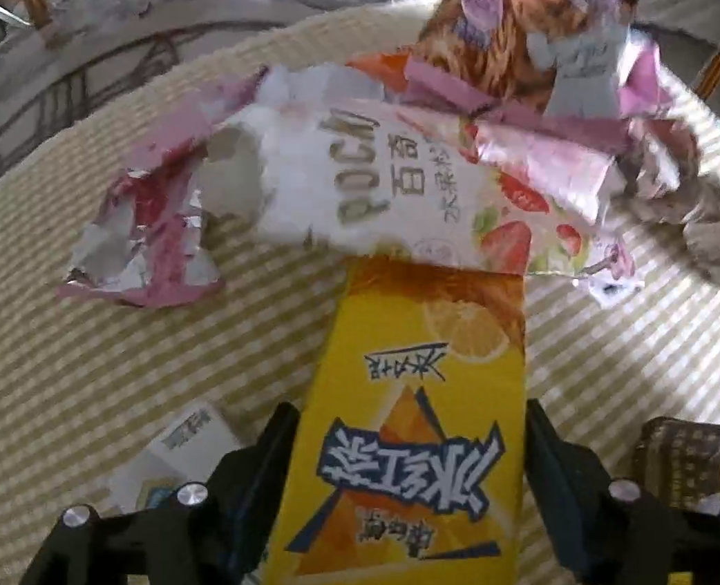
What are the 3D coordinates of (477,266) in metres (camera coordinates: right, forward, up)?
(0.035, 0.123, 0.008)

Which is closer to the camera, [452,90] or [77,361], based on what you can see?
[452,90]

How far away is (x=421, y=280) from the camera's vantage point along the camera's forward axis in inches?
5.00

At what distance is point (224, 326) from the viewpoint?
7.08 inches

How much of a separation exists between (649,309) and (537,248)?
0.10 m

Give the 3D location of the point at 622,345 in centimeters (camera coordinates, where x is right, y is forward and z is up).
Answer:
(12.4, 17.3, -2.5)

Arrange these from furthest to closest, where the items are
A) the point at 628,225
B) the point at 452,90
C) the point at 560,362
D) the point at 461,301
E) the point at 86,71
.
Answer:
the point at 86,71 > the point at 628,225 > the point at 560,362 > the point at 452,90 > the point at 461,301

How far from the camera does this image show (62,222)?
0.672ft

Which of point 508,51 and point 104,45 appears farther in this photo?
point 104,45

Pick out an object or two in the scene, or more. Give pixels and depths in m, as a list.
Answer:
- white-blue paper scrap [171, 461]: 0.120 m
- white-pink Pocky bag [392, 191]: 0.117 m
- torn pink foil wrapper [143, 240]: 0.179 m
- yellow carton [412, 476]: 0.088 m

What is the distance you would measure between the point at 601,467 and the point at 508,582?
0.109 ft

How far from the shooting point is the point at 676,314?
178 mm

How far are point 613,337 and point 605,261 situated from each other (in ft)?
0.16

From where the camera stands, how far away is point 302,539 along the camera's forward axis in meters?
0.08

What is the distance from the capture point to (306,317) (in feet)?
0.59

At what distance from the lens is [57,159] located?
0.738 feet

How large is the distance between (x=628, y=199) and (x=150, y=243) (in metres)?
0.25

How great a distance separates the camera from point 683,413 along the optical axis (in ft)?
0.52
